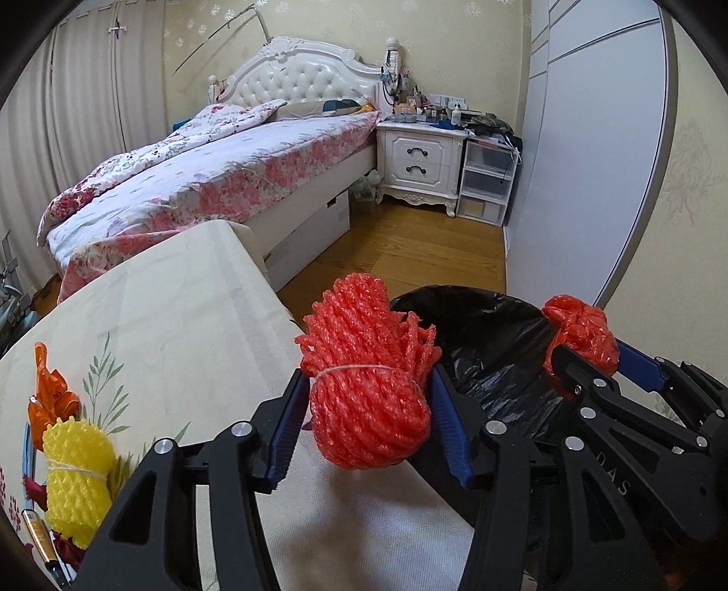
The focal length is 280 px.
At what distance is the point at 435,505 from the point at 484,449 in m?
0.06

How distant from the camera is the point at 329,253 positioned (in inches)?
54.00

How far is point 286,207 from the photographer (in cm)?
96.8

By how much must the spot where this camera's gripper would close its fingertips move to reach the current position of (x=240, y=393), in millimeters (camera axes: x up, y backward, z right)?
(-17, -16, -75)

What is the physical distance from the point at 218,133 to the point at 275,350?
164.7cm

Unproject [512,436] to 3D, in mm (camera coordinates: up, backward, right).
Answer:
(-39, -68, 43)

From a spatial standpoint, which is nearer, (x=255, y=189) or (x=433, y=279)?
(x=255, y=189)

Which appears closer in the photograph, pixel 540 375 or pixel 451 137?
pixel 540 375

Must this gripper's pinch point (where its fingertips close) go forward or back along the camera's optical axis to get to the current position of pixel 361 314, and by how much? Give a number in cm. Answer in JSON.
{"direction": "back", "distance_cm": 2.4}

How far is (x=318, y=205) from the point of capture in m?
1.19

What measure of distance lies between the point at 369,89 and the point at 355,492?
215.3 centimetres

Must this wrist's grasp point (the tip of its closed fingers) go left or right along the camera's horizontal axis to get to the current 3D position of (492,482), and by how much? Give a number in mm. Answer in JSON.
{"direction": "right", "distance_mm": 32}

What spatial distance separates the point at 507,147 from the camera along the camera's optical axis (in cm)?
126.5

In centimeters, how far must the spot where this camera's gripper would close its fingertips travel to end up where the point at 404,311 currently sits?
18.5

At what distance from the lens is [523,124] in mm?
1299

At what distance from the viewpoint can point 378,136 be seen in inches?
57.64

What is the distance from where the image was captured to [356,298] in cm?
11.1

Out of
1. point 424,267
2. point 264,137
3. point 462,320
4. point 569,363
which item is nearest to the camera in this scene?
point 569,363

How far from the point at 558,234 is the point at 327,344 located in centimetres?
76.6

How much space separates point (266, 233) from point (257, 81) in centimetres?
194.1

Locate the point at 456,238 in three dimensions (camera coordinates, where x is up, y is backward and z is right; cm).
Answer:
(37.9, -149.5, 49.8)

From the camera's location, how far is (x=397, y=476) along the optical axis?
0.379 ft

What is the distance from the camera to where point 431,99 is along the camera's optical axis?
5.022 ft

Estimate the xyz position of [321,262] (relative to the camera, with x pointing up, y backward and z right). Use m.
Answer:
(0.204, -1.317, -0.221)

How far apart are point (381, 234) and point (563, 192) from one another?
102.6 centimetres

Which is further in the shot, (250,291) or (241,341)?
(250,291)

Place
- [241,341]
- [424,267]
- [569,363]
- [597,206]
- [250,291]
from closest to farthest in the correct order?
[569,363] → [241,341] → [250,291] → [597,206] → [424,267]
